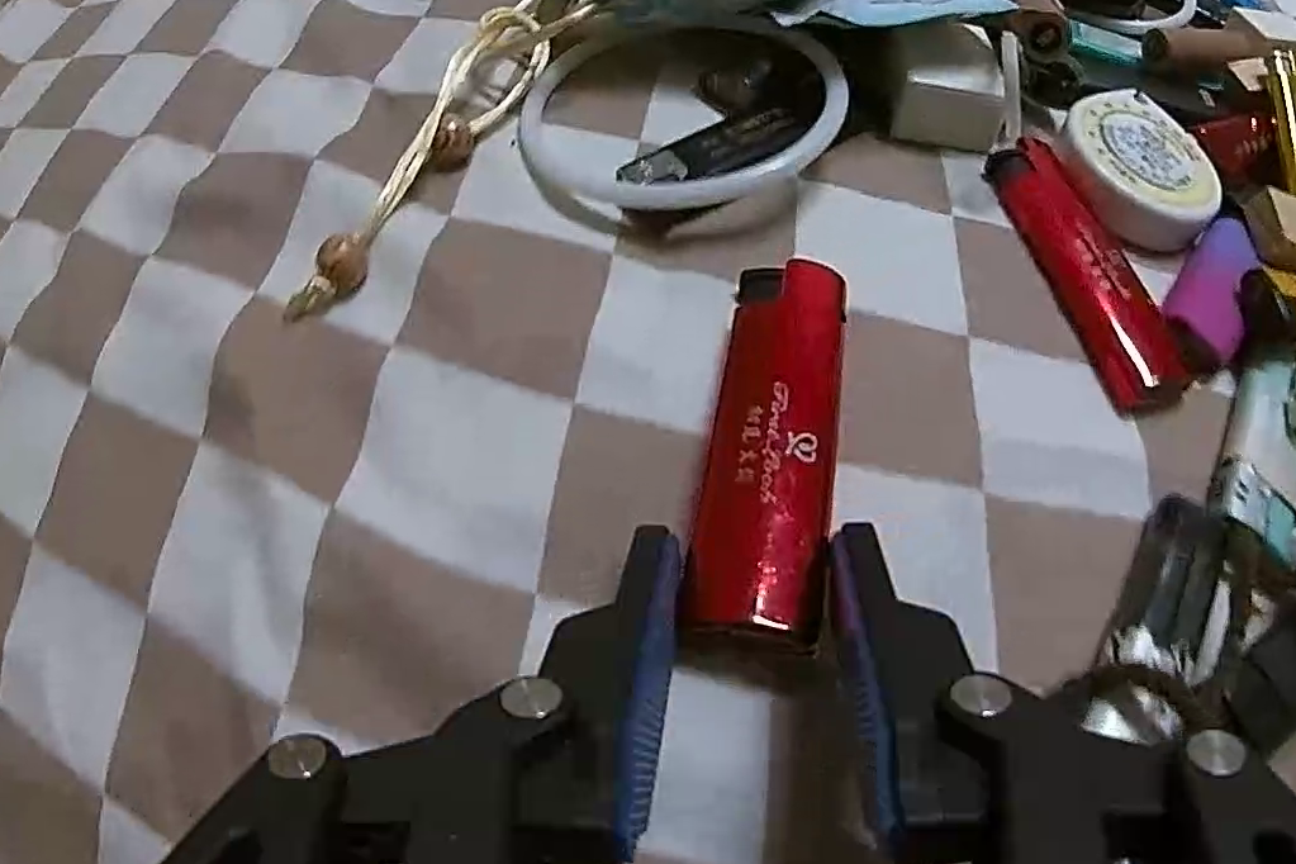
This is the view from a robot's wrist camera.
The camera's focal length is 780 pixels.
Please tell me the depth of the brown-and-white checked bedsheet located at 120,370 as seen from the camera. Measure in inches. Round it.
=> 5 in or so.
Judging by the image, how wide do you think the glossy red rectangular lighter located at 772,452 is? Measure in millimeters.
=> Maybe 23 mm.
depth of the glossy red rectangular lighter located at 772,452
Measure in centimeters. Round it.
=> 13 cm from the camera.
